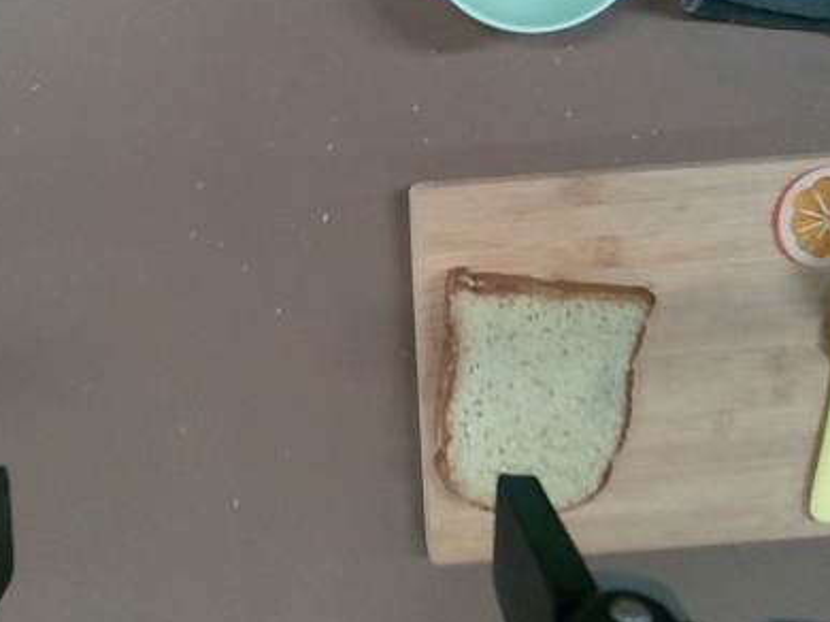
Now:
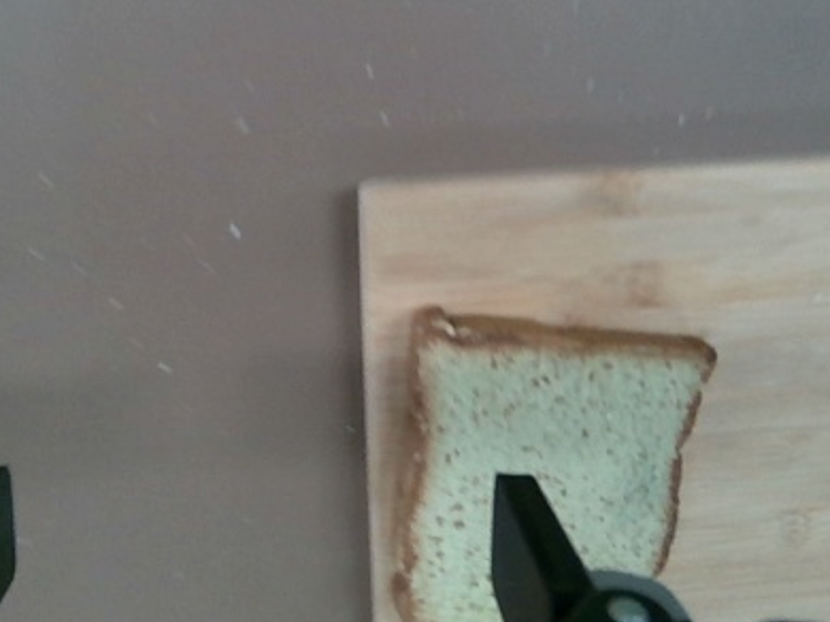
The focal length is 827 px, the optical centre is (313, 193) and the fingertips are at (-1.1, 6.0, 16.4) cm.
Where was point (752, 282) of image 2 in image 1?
[684, 249]
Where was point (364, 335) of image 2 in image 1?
[414, 287]
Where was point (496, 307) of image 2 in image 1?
[504, 268]
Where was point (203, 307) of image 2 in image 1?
[304, 270]
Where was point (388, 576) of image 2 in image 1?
[432, 452]
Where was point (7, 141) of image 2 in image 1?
[173, 160]
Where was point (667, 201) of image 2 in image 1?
[623, 194]
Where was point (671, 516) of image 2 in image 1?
[626, 410]
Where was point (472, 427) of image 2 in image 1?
[487, 348]
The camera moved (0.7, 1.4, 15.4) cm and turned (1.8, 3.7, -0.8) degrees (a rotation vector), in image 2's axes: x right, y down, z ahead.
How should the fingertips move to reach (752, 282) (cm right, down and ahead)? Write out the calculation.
Same point in image 1: (684, 249)
Lens distortion: small
With the camera's turn undone = (684, 249) rotated by (-1.8, -3.7, 0.8) degrees = (621, 278)
Shift in x = 621 - 752 = -131 px
Pixels from centre = 621 - 313 = 308 px
Depth = (focal length * move right - pixels from centre * move ahead) / shift = (827 * 0.7 - 308 * 15.4) / (-131) = (578.9 - 4743.2) / (-131) = -4164.3 / (-131) = 31.8 cm
Right of the camera = (x - centre x) * depth / focal length = (752 - 313) * 31.8 / 827 = 16.9 cm
Down from the camera = (y - centre y) * depth / focal length = (282 - 193) * 31.8 / 827 = 3.4 cm
Offset = (right, down, depth) - fingertips = (16.9, 3.4, 31.8) - (-1.1, 6.0, 16.4) = (18.0, -2.6, 15.4) cm
Between the fingers? no
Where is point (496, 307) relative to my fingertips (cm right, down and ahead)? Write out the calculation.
Same point in image 1: (504, 268)
Lens distortion: small
With the camera's turn undone = (504, 268) rotated by (-1.8, -3.7, 0.8) degrees = (448, 295)
Shift in x = 448 - 496 = -48 px
Pixels from centre = 448 - 313 = 135 px
Depth = (focal length * move right - pixels from centre * move ahead) / shift = (827 * 0.7 - 135 * 15.4) / (-48) = (578.9 - 2079) / (-48) = -1500.1 / (-48) = 31.3 cm
Right of the camera = (x - centre x) * depth / focal length = (496 - 313) * 31.3 / 827 = 6.9 cm
Down from the camera = (y - centre y) * depth / focal length = (307 - 193) * 31.3 / 827 = 4.3 cm
Offset = (right, down, depth) - fingertips = (6.9, 4.3, 31.3) - (-1.1, 6.0, 16.4) = (8.0, -1.7, 14.9) cm
Between the fingers? no
